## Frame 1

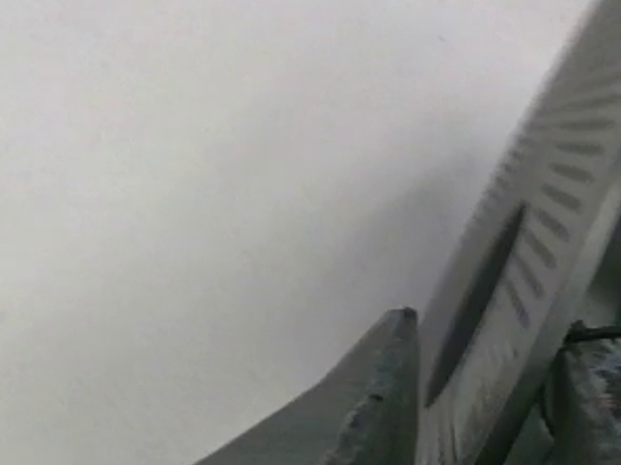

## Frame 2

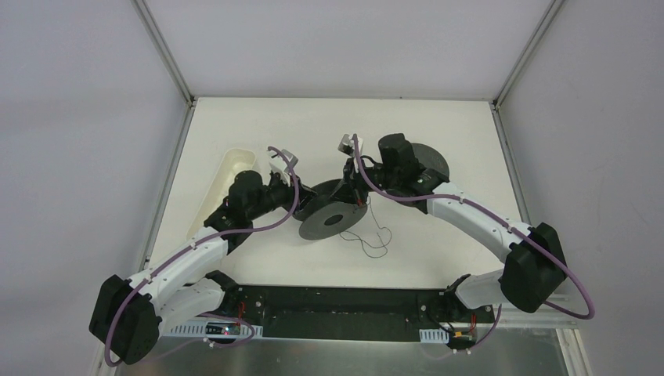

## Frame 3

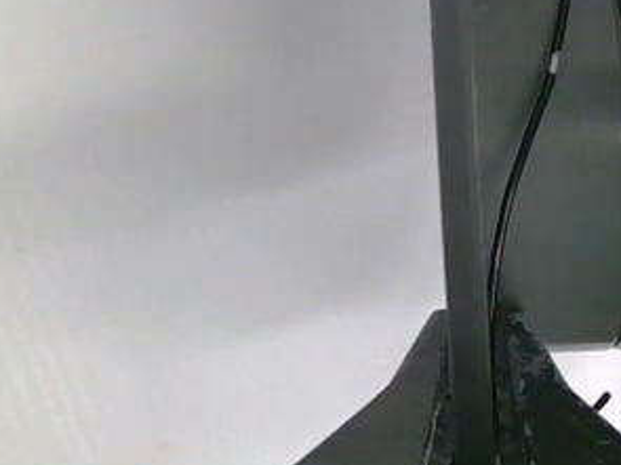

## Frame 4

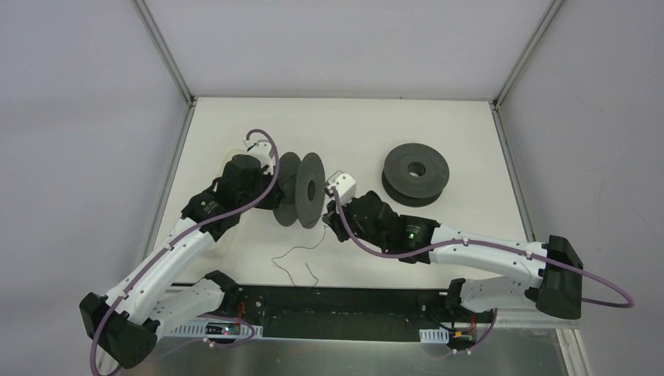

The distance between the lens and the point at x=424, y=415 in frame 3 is 9.7cm.
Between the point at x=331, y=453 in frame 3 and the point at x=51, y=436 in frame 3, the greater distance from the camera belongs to the point at x=51, y=436 in frame 3.
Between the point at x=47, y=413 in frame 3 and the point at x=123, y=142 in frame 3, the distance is 9.1cm.
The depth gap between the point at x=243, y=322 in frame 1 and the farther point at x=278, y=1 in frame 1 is 4.7cm.
